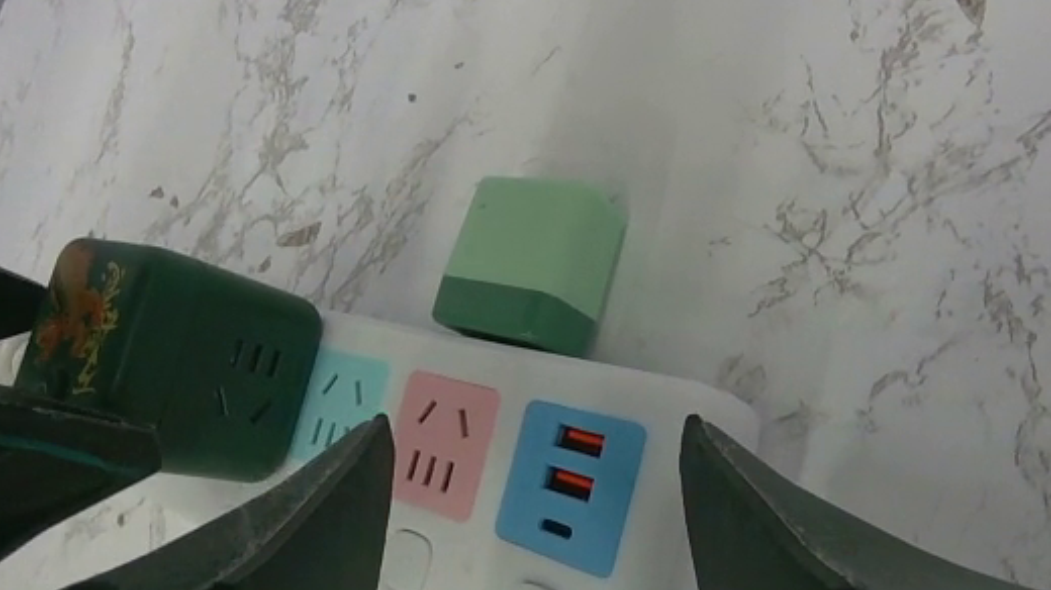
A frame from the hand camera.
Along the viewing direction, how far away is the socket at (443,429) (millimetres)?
204
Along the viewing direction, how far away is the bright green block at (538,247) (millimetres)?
206
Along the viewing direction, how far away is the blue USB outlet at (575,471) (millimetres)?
179
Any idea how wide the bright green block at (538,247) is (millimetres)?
44
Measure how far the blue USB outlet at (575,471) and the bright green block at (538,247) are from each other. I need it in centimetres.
6.1
